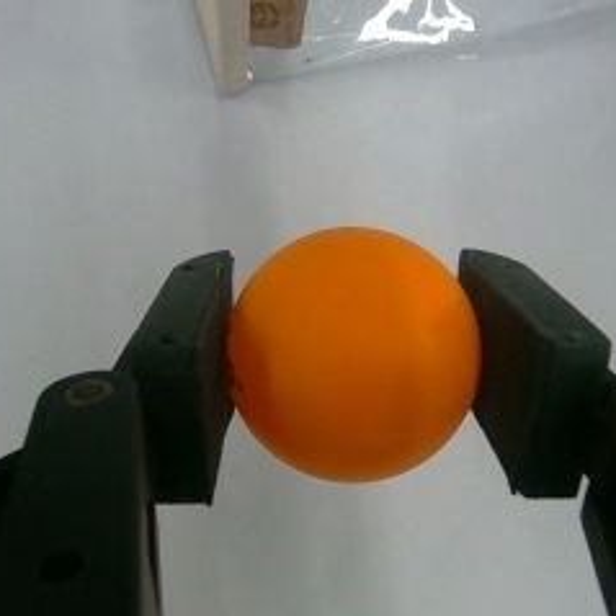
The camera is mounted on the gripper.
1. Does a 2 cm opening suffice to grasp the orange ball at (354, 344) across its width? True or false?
false
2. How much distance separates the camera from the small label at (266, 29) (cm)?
~17.7 cm
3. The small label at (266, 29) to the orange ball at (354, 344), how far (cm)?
~13.2 cm
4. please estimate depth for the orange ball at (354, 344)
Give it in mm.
~86 mm
